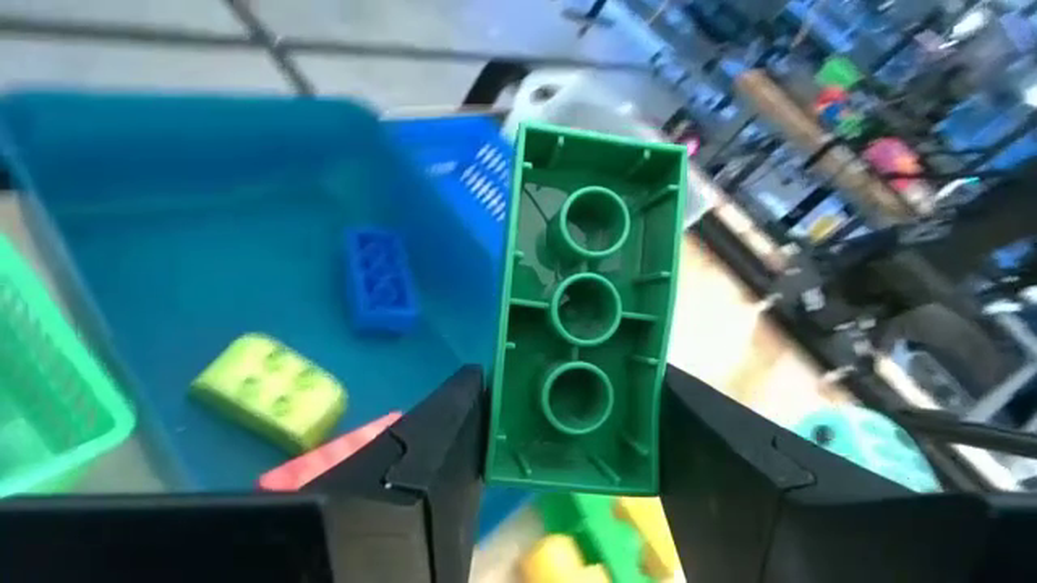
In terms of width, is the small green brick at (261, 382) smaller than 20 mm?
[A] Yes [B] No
[B]

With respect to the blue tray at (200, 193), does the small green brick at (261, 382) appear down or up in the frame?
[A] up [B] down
[B]

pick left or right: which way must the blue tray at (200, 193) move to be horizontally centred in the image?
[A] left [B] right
[B]

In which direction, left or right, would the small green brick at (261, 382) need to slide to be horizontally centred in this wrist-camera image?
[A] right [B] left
[A]

